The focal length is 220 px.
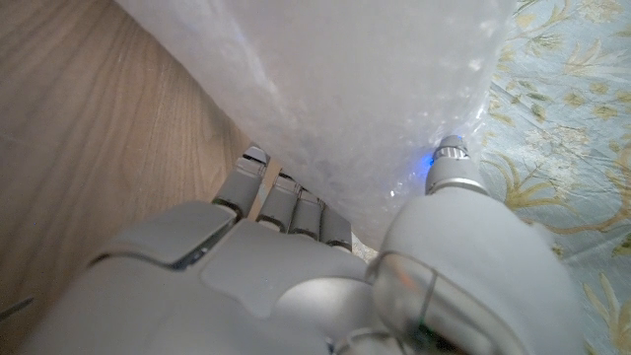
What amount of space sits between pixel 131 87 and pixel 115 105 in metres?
0.033

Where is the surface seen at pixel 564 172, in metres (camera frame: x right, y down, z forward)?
(0.438, -0.022, 0.392)

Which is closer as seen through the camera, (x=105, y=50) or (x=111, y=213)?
(x=111, y=213)

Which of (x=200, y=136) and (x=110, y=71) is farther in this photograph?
(x=200, y=136)

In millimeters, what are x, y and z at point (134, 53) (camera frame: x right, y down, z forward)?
(-180, -118, 213)

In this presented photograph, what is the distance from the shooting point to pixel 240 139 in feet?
1.134

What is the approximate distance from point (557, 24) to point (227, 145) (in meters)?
0.769

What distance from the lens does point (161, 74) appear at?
0.779ft

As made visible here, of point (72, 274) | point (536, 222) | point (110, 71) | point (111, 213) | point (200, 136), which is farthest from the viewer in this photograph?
point (536, 222)

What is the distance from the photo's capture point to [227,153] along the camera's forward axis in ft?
0.947

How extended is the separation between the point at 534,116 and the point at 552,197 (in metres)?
0.171

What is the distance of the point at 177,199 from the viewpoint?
0.585 feet

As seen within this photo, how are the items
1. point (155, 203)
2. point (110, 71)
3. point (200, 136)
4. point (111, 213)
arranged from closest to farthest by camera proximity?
point (111, 213) < point (155, 203) < point (110, 71) < point (200, 136)

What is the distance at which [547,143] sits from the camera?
42.3cm

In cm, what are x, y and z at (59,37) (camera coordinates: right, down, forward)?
(-17.8, -9.3, 15.0)

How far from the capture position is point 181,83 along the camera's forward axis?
268mm

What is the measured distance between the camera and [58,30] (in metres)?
0.152

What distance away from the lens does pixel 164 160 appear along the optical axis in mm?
184

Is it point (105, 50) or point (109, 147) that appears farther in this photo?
point (105, 50)

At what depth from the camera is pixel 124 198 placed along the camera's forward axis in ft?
0.458

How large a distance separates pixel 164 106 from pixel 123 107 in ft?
0.153

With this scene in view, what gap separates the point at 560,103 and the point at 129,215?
2.324 ft

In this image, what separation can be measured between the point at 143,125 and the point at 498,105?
0.638 metres
